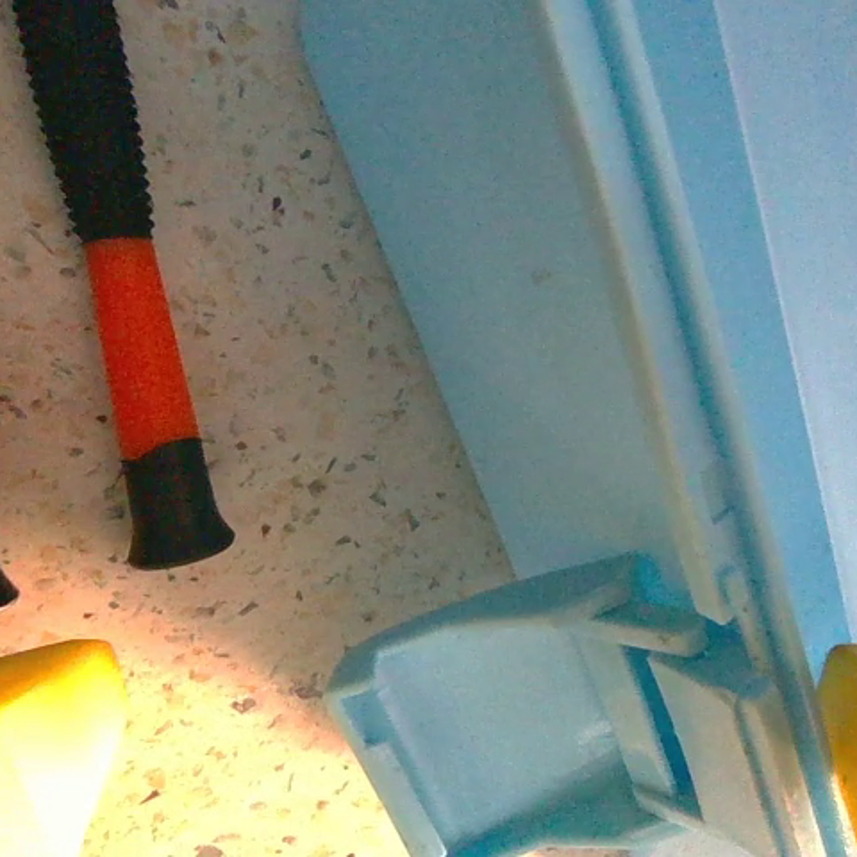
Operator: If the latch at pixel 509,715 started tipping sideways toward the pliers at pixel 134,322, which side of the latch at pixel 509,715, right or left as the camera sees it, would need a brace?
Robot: left
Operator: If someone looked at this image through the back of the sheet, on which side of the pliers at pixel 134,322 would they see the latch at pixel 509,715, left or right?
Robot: left
